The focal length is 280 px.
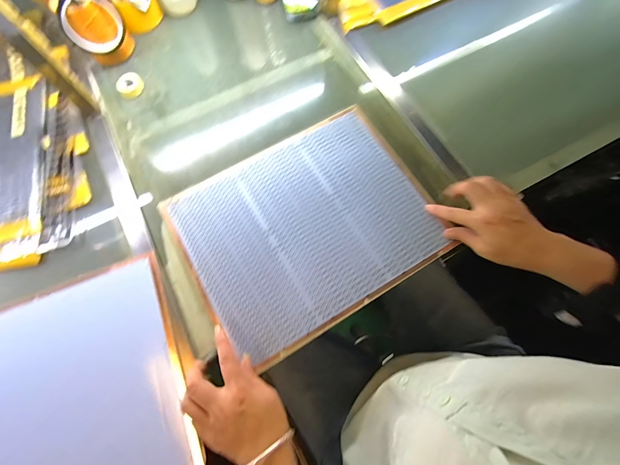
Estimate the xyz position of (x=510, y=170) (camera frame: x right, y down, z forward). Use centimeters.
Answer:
(106.5, -33.1, 149.3)

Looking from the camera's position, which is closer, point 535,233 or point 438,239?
point 535,233

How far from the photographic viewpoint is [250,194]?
455mm

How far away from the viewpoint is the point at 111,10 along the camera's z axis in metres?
0.473

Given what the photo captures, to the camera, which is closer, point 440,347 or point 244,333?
point 244,333

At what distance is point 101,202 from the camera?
0.456 meters

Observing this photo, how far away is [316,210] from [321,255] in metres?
0.072

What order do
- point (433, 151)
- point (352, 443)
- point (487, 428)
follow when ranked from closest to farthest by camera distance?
point (487, 428) < point (352, 443) < point (433, 151)

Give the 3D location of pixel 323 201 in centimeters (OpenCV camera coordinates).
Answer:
(2.1, -4.9, 45.0)

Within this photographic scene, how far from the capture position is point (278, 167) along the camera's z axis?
473 mm

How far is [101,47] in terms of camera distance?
0.502 metres

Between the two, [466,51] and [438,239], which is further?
[466,51]

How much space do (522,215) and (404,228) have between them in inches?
5.88

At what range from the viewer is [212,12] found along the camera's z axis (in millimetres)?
603

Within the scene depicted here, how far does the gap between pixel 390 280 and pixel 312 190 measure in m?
0.185

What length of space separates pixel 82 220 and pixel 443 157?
1.945 feet

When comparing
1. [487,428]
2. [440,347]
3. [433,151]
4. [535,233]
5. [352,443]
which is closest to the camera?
[487,428]

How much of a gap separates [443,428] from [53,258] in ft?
1.805

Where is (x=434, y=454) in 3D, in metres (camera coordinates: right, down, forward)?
(0.097, 0.174, 0.221)

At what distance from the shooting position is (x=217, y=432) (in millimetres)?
306

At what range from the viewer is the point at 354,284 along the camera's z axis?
0.411 metres

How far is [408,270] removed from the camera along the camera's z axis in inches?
16.40

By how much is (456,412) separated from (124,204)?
1.669 ft
